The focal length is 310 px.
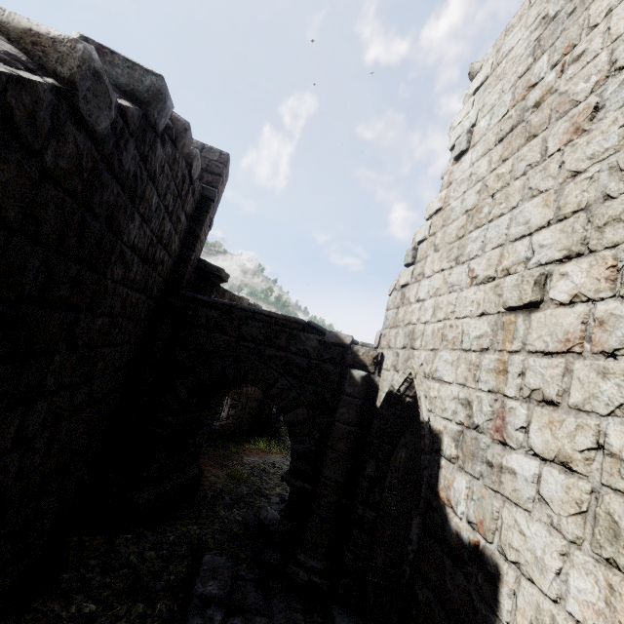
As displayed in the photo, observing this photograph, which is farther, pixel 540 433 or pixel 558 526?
pixel 540 433

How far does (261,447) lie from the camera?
588 inches

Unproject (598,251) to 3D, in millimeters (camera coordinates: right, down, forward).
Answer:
(2216, -472, 2416)

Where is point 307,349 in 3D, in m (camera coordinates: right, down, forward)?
(-0.09, 0.78, 6.46)

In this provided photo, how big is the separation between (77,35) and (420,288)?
536cm

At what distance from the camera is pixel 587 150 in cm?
278

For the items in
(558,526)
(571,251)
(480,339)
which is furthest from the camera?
(480,339)

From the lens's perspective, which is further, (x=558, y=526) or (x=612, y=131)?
(x=612, y=131)

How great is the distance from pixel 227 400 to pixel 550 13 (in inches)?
611

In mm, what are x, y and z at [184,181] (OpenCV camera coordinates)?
(-2356, -2410, 5777)

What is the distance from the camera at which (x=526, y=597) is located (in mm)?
2213

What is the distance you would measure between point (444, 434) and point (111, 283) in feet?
14.9

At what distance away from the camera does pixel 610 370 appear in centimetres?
209

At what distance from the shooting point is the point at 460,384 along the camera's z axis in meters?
3.61

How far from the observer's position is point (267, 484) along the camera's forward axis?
10758 mm

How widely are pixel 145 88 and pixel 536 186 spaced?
4281 mm

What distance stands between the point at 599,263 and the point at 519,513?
80.0 inches

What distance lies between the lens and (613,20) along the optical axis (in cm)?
290

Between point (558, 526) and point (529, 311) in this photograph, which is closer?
point (558, 526)

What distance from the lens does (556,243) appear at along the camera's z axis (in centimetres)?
283

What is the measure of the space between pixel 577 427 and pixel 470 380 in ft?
4.15

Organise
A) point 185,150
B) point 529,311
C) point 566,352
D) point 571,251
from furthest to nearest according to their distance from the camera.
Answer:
point 185,150, point 529,311, point 571,251, point 566,352

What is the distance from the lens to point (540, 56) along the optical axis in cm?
387
